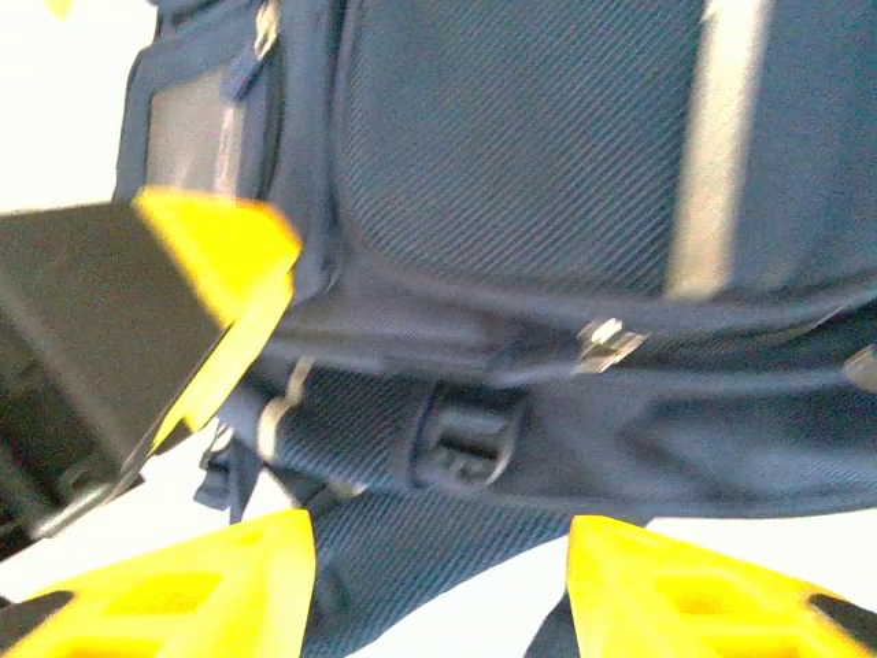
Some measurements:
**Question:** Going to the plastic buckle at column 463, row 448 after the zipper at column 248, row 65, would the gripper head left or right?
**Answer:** right

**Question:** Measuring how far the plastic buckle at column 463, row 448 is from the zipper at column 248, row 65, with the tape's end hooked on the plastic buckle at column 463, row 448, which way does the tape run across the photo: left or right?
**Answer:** left

